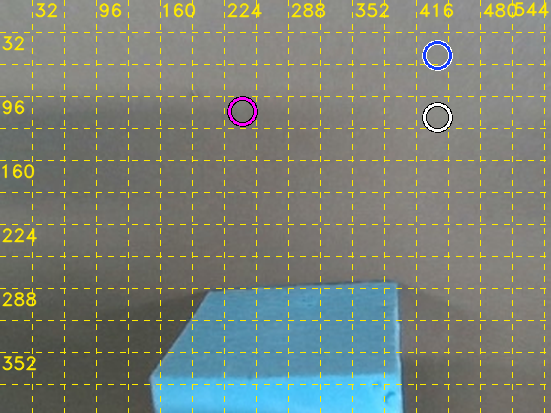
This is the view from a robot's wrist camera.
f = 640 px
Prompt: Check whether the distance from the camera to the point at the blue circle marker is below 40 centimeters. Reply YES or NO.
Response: YES

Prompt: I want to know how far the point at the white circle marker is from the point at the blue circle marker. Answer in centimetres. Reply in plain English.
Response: Taking depth into account, the point at the white circle marker and the point at the blue circle marker are 1.7 centimeters apart.

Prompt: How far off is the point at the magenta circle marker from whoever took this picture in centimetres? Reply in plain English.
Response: Along the camera's viewing axis, the point at the magenta circle marker is 18.8 centimeters out.

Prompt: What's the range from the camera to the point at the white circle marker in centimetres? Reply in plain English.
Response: From the viewpoint of this photo, the point at the white circle marker is 17.9 centimeters away.

